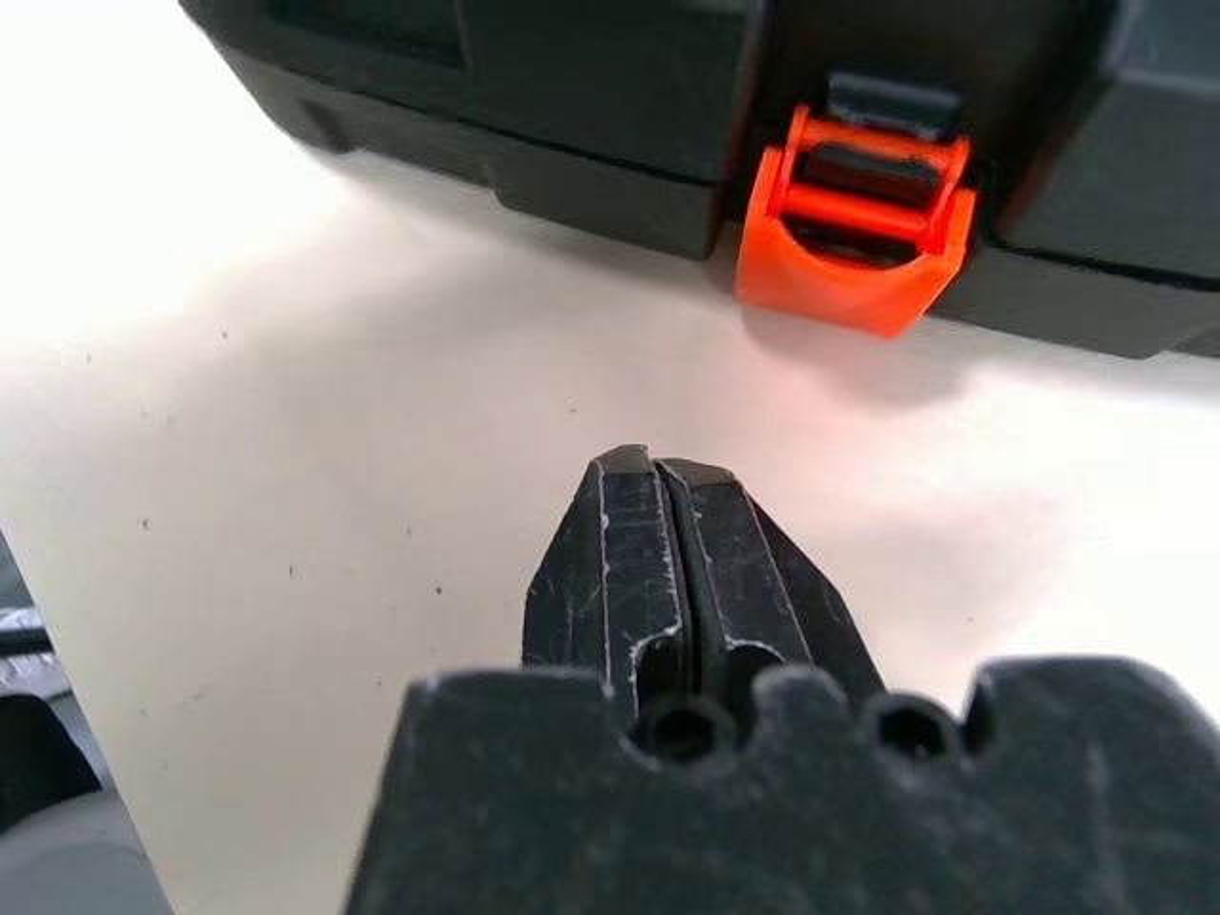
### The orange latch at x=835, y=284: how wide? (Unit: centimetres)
about 2.8 centimetres

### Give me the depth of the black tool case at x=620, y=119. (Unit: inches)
about 3.9 inches

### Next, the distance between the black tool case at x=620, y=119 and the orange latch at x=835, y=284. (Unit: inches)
about 1.4 inches

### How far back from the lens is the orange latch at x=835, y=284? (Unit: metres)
about 0.104 metres

